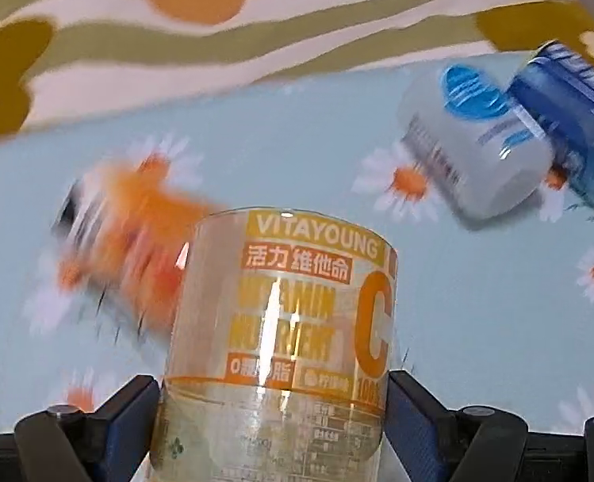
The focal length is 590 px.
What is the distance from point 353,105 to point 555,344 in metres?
0.189

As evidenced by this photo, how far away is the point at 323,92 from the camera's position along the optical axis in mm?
371

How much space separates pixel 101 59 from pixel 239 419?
55.9 cm

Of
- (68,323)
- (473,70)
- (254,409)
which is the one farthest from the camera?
(473,70)

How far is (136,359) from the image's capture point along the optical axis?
267 millimetres

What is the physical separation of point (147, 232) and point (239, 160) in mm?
120

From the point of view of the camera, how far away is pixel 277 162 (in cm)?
33.6

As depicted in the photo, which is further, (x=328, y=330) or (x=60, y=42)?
(x=60, y=42)

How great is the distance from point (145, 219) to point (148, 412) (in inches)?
4.46

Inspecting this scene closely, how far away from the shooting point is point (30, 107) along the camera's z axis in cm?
55.7

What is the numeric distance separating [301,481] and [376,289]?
47 millimetres

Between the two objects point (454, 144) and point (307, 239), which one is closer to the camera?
point (307, 239)

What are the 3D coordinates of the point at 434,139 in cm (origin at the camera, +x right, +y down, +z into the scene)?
(7.3, -5.4, 30.6)

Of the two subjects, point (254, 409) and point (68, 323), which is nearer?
point (254, 409)

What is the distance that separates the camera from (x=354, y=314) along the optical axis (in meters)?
0.130

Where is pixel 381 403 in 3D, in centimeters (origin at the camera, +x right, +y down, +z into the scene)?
(2.0, 3.7, 13.2)

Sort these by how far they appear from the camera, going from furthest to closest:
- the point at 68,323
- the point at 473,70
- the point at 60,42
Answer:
the point at 60,42 → the point at 473,70 → the point at 68,323

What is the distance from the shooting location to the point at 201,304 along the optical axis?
0.133 meters

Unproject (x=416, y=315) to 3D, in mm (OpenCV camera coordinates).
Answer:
(60, 37, 289)

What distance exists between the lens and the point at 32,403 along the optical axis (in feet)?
0.823

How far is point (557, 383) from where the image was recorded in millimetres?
274

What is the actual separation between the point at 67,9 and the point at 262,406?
64.9cm

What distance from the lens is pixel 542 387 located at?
0.272 meters
